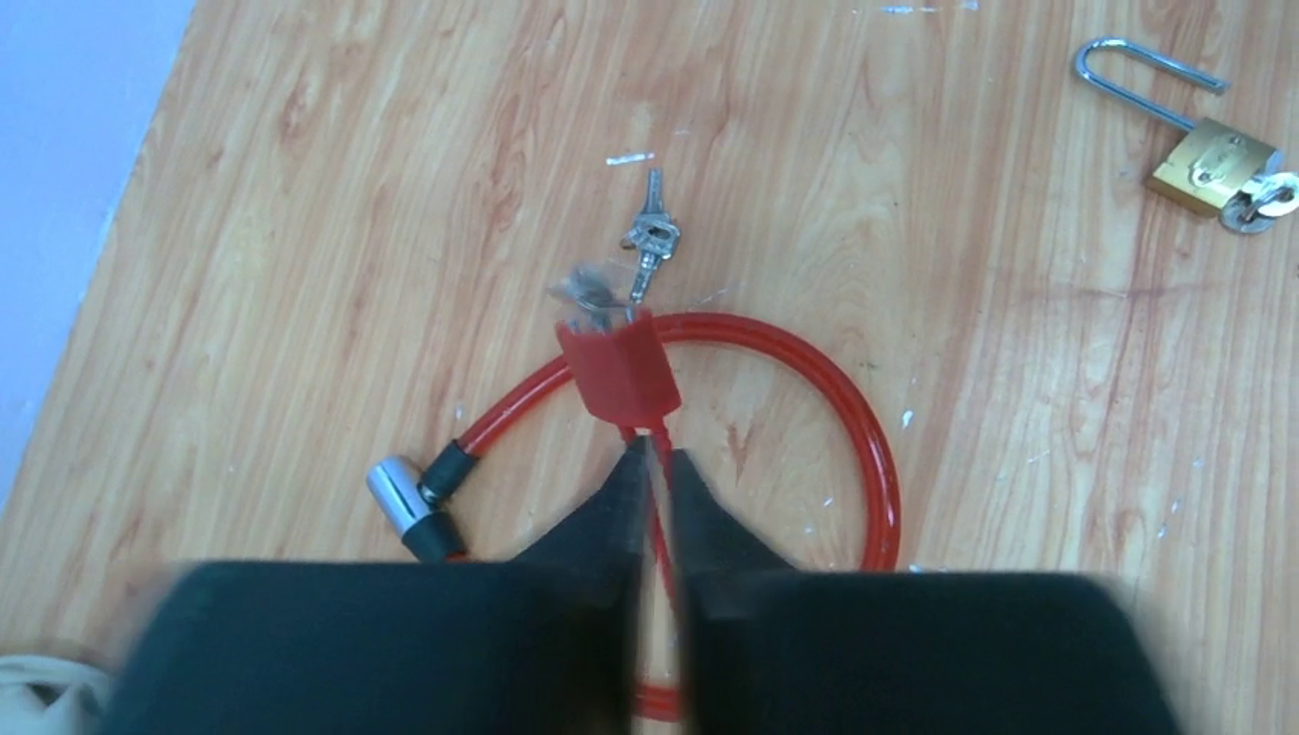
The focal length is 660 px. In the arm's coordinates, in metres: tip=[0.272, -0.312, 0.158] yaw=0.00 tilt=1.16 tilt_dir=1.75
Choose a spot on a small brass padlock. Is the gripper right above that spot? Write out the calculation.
Small brass padlock: at (1215, 175)
Going straight down, the gripper lands at: (789, 500)
Offset right in the picture ≈ 0.162 m
Offset up in the picture ≈ 0.114 m
Picture right, in the arm's axes = (cos(yaw), sin(yaw)) = (cos(0.00), sin(0.00)) = (1.000, 0.000)
Picture up, in the arm's axes = (-sin(yaw), cos(yaw)) = (0.000, 1.000)
Move = offset right * picture right + offset up * picture up = 0.162 * (1.000, 0.000) + 0.114 * (0.000, 1.000) = (0.162, 0.114) m
New position = tip + move = (0.272, -0.312) + (0.162, 0.114) = (0.434, -0.198) m
Length of the move = sqrt(0.162^2 + 0.114^2) = 0.198 m
Lined up (within 0.02 m)? 0.198 >= 0.02, so no
